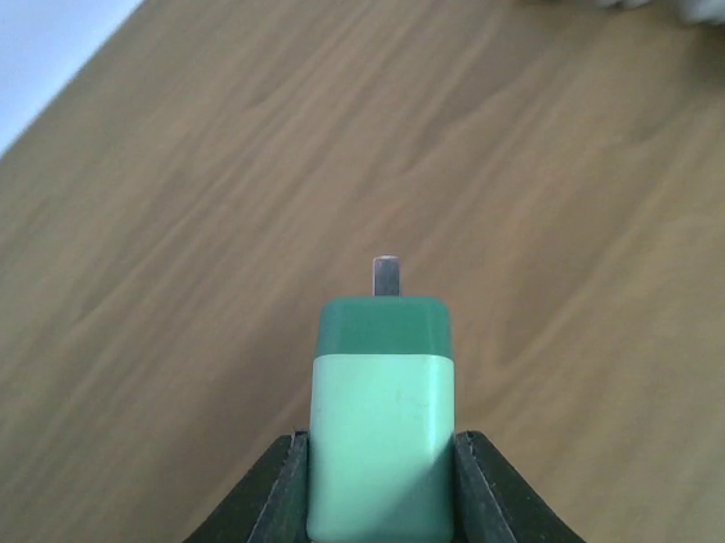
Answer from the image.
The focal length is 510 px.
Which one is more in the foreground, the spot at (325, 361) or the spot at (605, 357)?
The spot at (325, 361)
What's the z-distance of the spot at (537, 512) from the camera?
65 millimeters
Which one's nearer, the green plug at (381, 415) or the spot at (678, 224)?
The green plug at (381, 415)
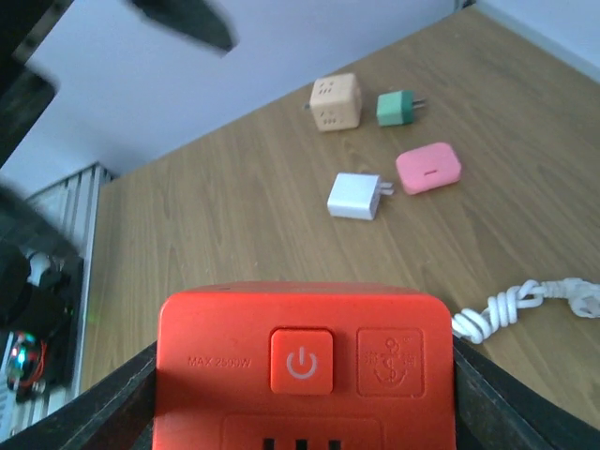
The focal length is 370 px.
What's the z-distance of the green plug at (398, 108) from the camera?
474 millimeters
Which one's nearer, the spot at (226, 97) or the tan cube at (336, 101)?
The tan cube at (336, 101)
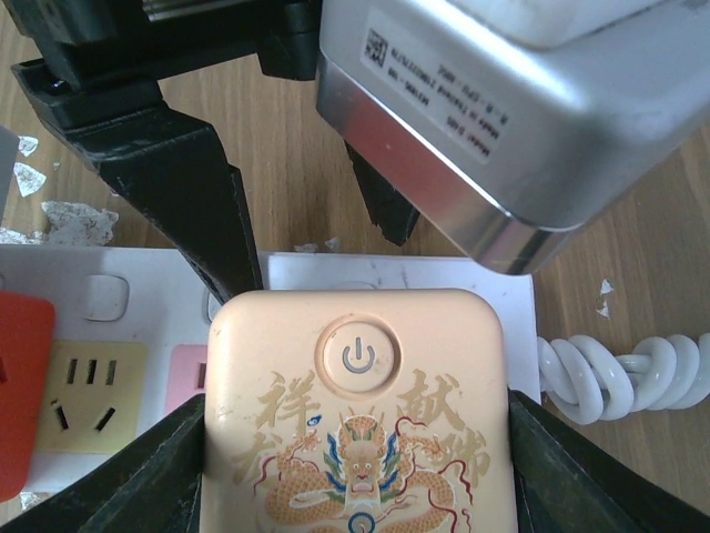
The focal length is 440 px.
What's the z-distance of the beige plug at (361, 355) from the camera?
78 millimeters
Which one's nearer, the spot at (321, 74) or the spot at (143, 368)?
The spot at (321, 74)
